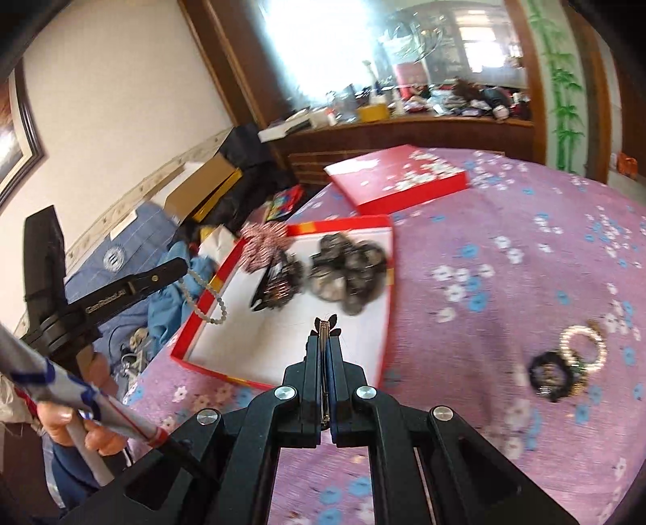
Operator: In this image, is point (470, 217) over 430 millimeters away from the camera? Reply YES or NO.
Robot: NO
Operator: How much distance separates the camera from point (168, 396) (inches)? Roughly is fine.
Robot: The camera is 11 inches from point (168, 396).
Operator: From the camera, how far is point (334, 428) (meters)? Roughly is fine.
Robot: Its depth is about 0.07 meters.
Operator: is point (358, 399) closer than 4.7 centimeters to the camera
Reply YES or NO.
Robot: NO
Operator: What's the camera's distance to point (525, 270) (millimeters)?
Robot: 234 millimeters, roughly.
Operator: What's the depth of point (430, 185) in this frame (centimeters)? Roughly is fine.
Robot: That's 39 centimeters.
